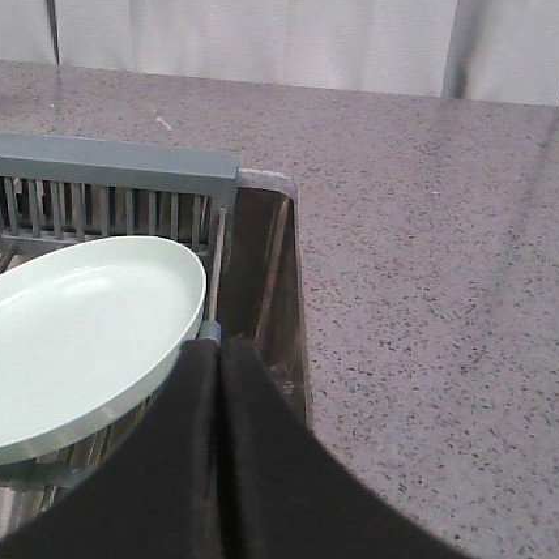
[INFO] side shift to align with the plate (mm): left by 96
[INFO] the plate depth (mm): 380
